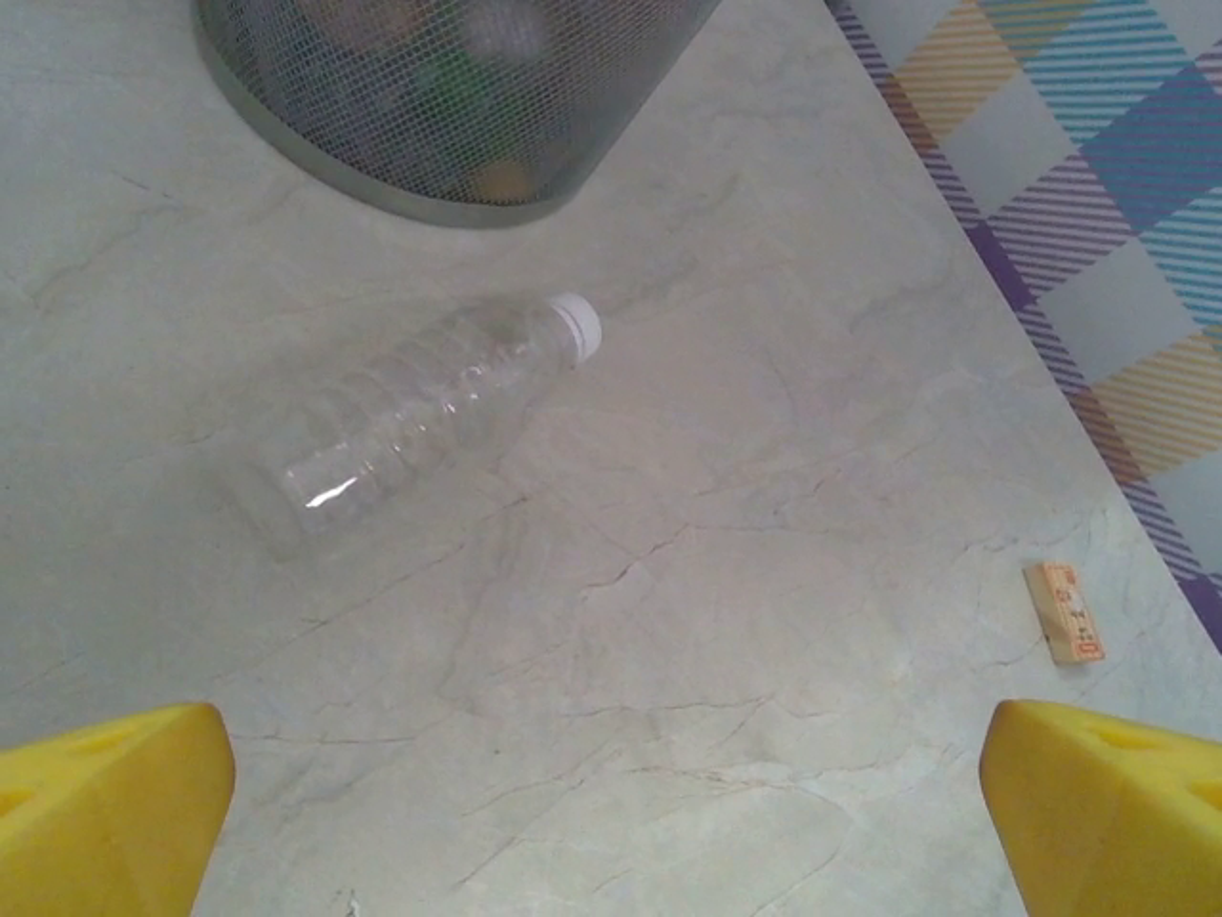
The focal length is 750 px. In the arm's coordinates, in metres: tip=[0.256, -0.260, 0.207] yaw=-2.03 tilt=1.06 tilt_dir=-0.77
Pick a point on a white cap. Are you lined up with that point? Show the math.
White cap: at (569, 306)
Going straight down, the gripper lands at: (323, 837)
Error right in the picture: about 0.058 m
Error up in the picture: about 0.199 m
Picture right, in the arm's axes = (cos(yaw), sin(yaw)) = (cos(-2.03), sin(-2.03)) = (-0.443, -0.896)
Picture up, in the arm's axes = (-sin(yaw), cos(yaw)) = (0.896, -0.443)
Move = error right * picture right + error up * picture up = 0.058 * (-0.443, -0.896) + 0.199 * (0.896, -0.443) = (0.153, -0.140) m
New position = tip + move = (0.256, -0.260) + (0.153, -0.140) = (0.409, -0.400) m
Distance to move = sqrt(0.153^2 + (-0.140)^2) = 0.207 m
Lined up (within 0.02 m)? 0.207 >= 0.02, so no
